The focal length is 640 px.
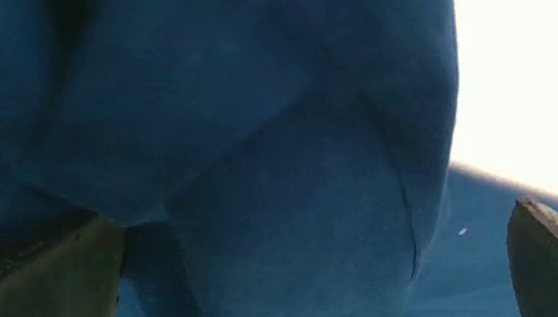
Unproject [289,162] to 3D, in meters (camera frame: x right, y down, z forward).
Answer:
(0.002, 0.001, 0.128)

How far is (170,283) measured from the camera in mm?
141

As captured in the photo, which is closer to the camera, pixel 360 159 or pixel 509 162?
pixel 360 159

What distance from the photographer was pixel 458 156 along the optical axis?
0.182 metres

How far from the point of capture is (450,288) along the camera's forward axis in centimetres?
21.6

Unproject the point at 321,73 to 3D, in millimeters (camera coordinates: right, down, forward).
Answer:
(9, -17, 125)

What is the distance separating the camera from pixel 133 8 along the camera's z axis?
10.7cm

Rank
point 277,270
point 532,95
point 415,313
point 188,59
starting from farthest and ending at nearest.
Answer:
point 415,313 → point 532,95 → point 277,270 → point 188,59

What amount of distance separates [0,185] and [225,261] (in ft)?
0.143

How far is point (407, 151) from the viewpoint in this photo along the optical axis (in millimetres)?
135

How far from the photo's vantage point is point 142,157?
0.120 meters

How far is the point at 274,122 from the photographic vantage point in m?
0.126

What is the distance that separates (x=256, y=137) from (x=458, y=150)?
7.8cm

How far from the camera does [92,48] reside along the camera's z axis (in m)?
0.111

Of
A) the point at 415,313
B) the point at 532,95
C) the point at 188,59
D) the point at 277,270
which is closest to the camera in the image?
the point at 188,59

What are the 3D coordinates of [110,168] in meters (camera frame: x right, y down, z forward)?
(-0.030, 0.001, 0.121)

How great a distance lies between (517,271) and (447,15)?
2.27 inches

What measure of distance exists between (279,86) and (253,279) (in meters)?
0.040

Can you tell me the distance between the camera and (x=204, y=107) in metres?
0.118

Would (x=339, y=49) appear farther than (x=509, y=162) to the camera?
No

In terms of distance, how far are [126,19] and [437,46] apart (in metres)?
0.060

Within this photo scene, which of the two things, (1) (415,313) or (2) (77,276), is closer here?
(2) (77,276)

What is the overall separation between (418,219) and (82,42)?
0.079 metres
